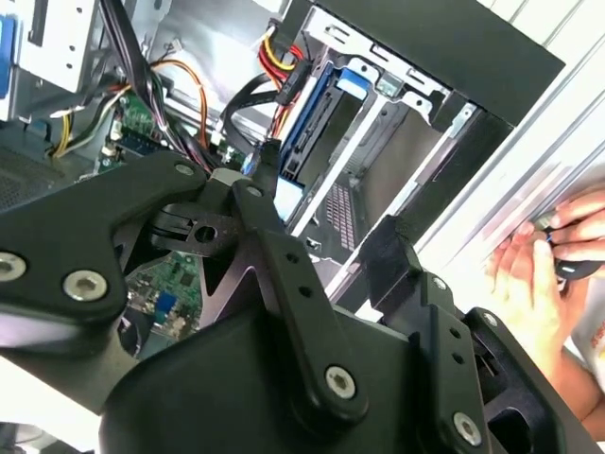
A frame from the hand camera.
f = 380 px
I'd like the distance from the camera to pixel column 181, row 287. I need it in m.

Its depth is about 0.472 m.

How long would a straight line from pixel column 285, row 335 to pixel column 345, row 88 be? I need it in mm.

It comes to 163 mm.

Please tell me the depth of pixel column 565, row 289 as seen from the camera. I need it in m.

I'd estimate 0.415 m.

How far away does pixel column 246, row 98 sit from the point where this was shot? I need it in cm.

24.7 cm or so.

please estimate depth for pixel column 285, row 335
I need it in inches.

Roughly 2.7 in from the viewpoint.

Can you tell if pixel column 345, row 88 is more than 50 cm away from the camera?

no

